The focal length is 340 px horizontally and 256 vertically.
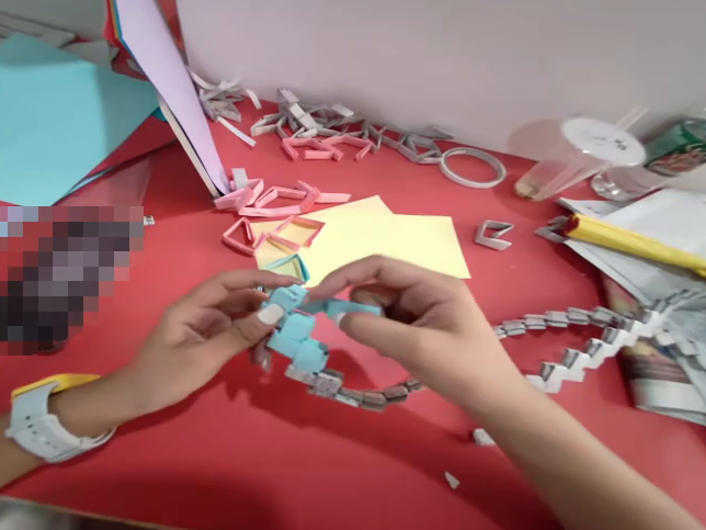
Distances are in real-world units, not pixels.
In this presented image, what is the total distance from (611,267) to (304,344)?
1.303ft

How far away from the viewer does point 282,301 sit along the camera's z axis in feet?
0.634

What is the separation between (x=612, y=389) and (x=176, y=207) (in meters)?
0.490

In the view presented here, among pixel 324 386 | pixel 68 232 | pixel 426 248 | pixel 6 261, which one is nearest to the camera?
pixel 324 386

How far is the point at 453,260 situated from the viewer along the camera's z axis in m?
0.405

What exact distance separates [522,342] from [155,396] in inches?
13.22

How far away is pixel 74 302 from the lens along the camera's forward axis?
0.256 metres

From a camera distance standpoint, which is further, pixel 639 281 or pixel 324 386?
pixel 639 281

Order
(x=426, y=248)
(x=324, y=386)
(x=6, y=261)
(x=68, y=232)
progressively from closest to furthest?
(x=324, y=386) < (x=6, y=261) < (x=68, y=232) < (x=426, y=248)

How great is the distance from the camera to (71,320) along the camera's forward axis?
251 mm

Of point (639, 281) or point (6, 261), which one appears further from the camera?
point (639, 281)

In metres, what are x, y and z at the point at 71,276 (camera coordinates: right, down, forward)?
(-0.240, 0.013, 0.255)

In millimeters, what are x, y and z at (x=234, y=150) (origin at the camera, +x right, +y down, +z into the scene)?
(-146, -185, 405)

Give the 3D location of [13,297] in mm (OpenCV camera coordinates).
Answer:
(-268, 34, 227)

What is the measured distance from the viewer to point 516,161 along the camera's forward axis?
0.557 meters

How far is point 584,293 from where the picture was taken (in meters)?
0.428

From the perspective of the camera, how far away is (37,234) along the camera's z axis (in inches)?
9.48

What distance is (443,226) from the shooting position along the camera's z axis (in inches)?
16.86

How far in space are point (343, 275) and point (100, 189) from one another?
0.318m

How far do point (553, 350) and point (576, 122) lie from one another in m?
0.318

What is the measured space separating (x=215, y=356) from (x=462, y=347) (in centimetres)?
12.6

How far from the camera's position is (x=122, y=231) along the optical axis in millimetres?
285
